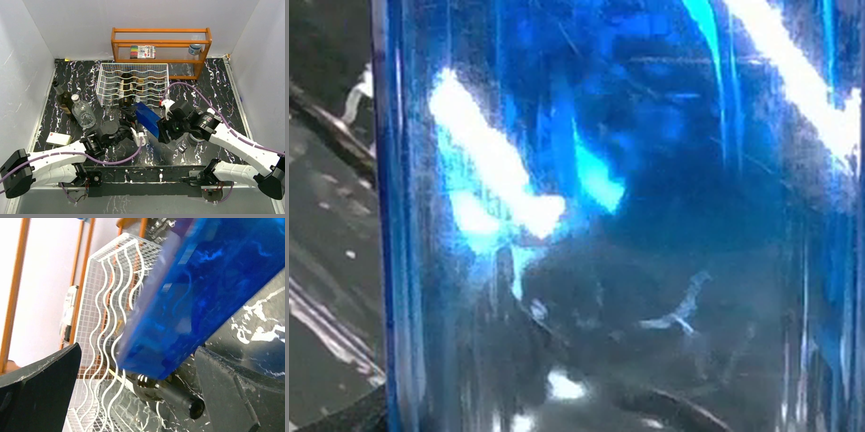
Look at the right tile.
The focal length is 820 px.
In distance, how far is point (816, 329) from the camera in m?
0.093

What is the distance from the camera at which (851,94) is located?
0.089 m

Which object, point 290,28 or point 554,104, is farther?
point 290,28

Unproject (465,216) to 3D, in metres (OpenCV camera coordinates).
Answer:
(-0.012, 0.000, 0.097)

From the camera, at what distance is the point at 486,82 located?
9.4 cm

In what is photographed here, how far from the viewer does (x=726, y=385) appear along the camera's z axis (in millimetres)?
95

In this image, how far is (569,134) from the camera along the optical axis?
0.307ft

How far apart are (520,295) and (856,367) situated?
41 mm

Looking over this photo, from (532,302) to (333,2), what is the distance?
0.842 feet

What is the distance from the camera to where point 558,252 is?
96 mm

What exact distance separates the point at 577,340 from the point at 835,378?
31 mm

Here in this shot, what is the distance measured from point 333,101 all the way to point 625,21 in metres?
0.262

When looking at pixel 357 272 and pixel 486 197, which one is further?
pixel 357 272

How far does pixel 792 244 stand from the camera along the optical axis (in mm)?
91

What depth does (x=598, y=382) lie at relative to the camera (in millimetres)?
97

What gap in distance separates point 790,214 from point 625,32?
2.7 centimetres

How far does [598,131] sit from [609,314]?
0.021 metres

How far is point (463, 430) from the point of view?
0.101 meters

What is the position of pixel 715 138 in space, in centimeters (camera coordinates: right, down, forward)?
(1.5, -0.9, 9.1)

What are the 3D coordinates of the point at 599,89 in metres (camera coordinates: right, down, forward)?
(0.003, -0.014, 0.092)
